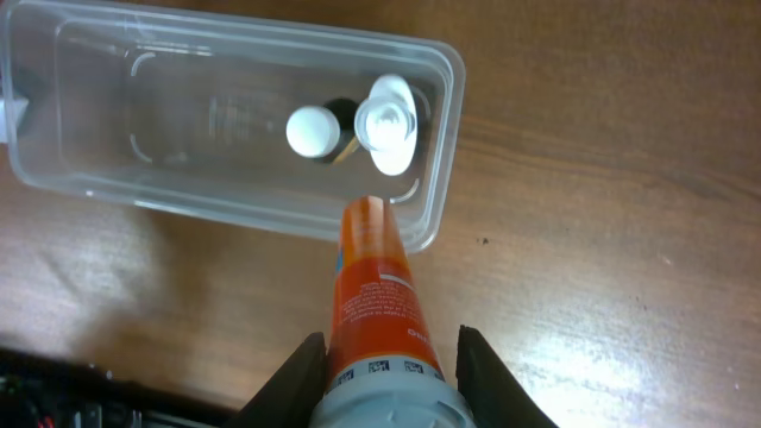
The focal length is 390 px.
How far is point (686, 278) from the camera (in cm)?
33.1
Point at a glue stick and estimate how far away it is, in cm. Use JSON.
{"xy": [389, 391], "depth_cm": 7.2}
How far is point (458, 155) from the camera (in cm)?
33.7
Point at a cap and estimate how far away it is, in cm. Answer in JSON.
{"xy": [313, 128], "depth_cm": 23.2}
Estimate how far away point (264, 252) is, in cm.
38.0
